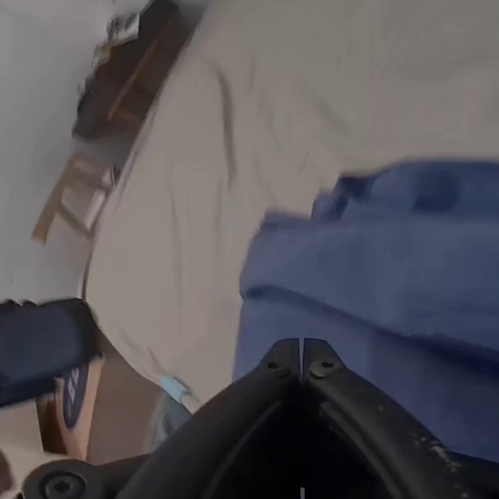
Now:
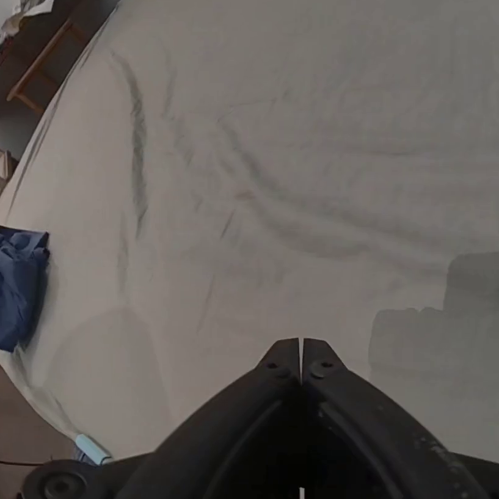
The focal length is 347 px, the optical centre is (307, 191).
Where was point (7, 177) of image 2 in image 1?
[113, 183]
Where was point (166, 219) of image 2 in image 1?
[253, 173]
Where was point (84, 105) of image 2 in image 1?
[179, 106]
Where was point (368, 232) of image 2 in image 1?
[429, 140]
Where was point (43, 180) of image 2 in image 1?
[145, 175]
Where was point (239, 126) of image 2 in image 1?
[313, 84]
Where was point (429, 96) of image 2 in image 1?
[475, 19]
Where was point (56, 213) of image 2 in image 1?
[158, 197]
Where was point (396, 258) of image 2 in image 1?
[456, 157]
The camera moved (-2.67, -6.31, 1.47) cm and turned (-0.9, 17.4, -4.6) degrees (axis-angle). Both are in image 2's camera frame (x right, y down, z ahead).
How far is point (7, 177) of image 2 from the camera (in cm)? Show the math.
Same point in image 1: (113, 183)
Lens distortion: too large to triangulate
Depth: about 109.6 cm
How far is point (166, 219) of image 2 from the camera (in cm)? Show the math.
Same point in image 1: (253, 173)
Lens distortion: too large to triangulate
Depth: about 33.4 cm
